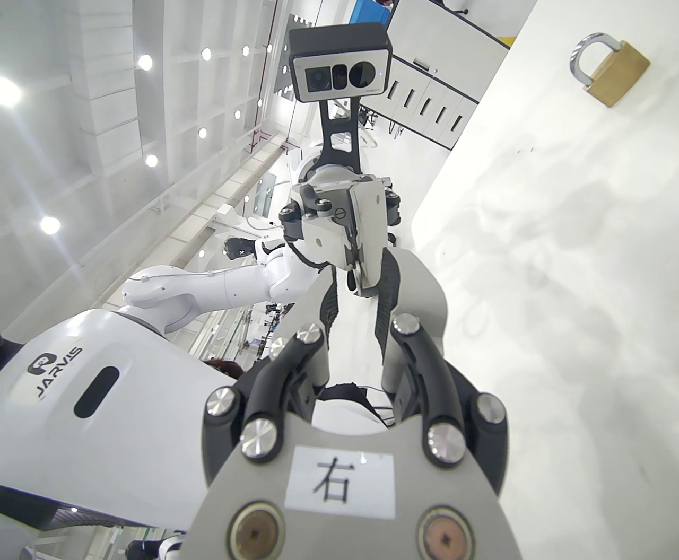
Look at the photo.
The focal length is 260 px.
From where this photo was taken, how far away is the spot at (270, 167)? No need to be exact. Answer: About 20 feet
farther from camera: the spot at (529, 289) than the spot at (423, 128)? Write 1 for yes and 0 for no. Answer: 0
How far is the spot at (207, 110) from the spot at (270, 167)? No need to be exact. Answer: About 6 feet
